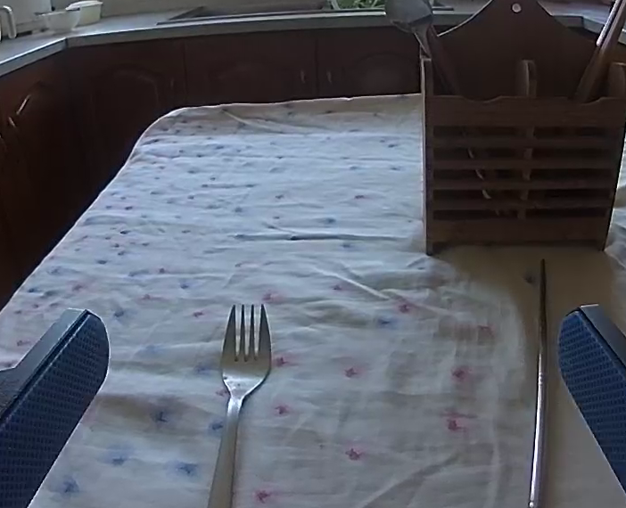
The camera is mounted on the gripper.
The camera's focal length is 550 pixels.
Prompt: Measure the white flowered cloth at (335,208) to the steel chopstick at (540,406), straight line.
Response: 25.9 cm

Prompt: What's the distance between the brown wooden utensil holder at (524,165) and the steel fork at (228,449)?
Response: 25.8 cm

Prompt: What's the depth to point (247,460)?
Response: 24.3 cm

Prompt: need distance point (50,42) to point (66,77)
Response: 11.7 cm

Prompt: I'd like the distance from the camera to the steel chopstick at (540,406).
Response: 25.4 cm

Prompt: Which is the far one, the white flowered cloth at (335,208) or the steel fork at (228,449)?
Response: the white flowered cloth

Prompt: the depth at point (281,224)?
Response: 44.4 cm

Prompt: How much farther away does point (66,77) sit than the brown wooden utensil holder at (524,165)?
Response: 102.1 cm

